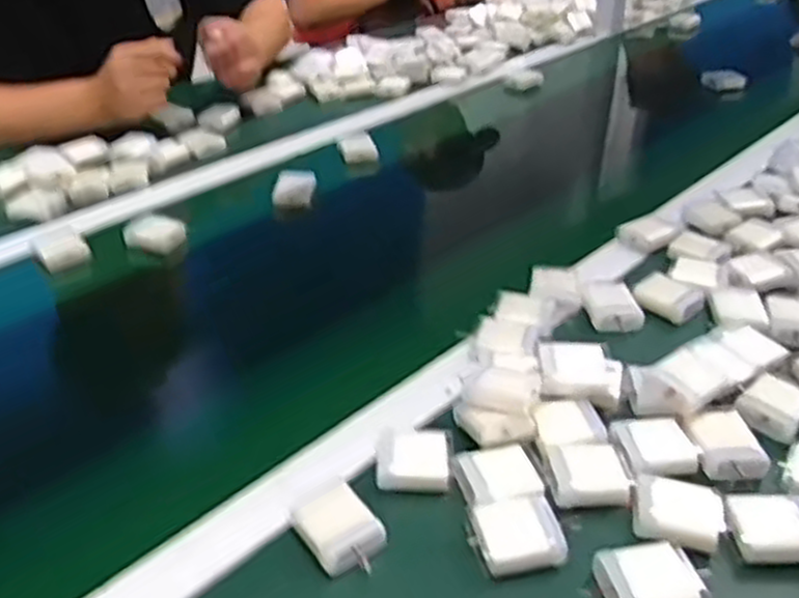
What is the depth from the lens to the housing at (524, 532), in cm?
49.2
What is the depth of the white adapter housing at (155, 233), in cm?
83.1
